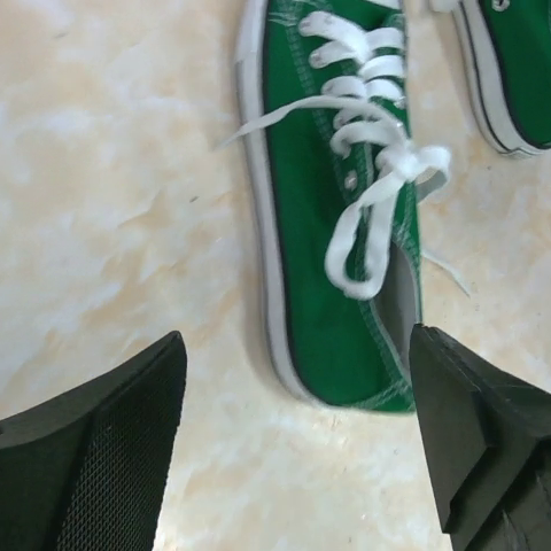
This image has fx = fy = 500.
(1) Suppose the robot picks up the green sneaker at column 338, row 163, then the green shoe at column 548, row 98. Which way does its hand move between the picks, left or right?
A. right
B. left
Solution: A
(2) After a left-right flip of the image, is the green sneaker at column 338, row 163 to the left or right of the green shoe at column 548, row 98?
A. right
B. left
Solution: A
